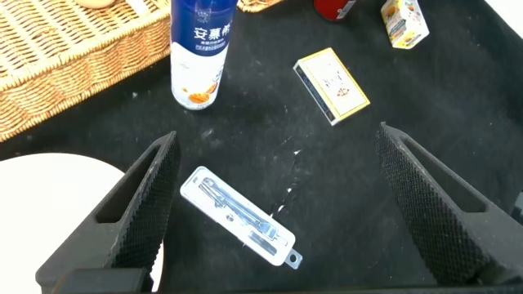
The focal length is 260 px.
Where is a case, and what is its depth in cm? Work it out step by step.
Pixel: (237, 216)
Edges: (229, 231), (250, 202)
Apparent span = sqrt((250 - 229)^2 + (231 - 202)^2) = 36 px
Real span ≈ 3.5 cm
Distance = focal length * real span / apparent span = 260 * 3.5 / 36 = 25.3 cm
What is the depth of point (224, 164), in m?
0.288
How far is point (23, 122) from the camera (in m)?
0.240
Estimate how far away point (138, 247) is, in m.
0.076
